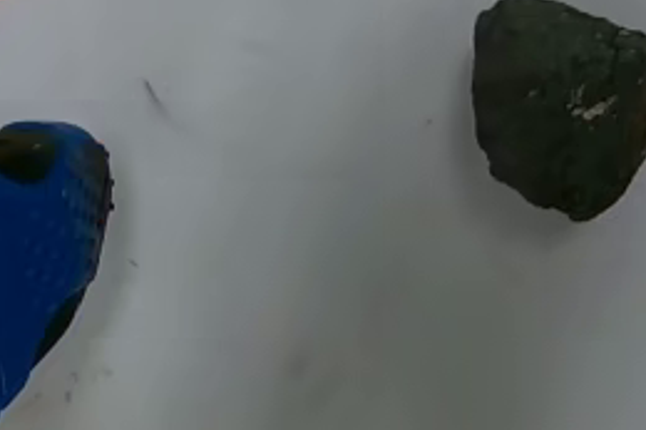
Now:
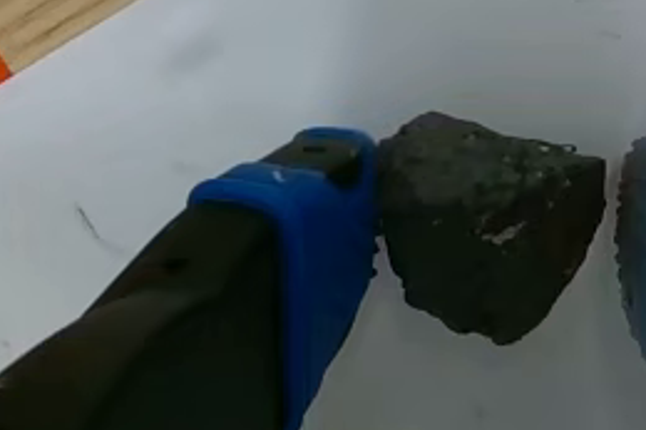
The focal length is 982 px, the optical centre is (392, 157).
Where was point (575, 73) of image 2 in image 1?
out of view
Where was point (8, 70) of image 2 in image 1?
out of view
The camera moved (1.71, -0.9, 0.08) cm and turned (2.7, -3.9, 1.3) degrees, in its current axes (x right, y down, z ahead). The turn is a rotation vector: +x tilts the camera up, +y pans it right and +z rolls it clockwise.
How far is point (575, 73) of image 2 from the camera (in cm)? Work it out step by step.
In image 1: out of view, so can't triangulate
Depth ~ 11.5 cm
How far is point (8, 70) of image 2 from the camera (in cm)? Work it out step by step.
In image 1: out of view, so can't triangulate
Depth ~ 11.7 cm
